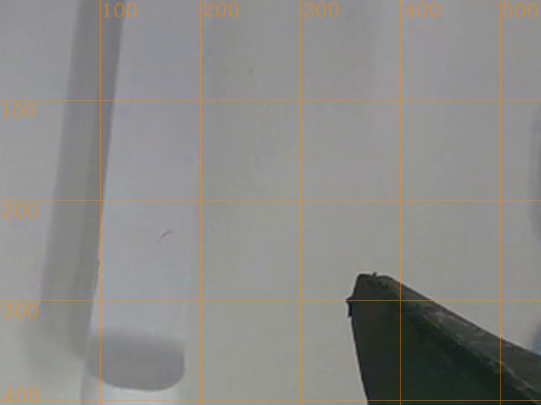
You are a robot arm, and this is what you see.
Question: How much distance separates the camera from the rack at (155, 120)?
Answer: 26.3 cm.

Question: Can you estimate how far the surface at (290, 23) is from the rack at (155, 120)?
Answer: 7.2 cm.

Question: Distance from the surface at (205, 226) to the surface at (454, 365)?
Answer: 17.2 cm.

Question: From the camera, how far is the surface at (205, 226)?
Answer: 27.6 cm.

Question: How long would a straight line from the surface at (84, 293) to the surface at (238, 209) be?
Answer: 5.9 cm.

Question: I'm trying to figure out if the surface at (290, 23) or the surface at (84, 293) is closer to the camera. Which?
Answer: The surface at (84, 293).

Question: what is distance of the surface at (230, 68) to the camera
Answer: 29.5 cm.

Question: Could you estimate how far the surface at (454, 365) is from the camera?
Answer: 11.1 cm.

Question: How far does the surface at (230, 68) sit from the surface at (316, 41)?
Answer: 3.3 cm.

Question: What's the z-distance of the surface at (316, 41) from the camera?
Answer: 30.5 cm.

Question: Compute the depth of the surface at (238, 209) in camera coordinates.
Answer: 28.0 cm.

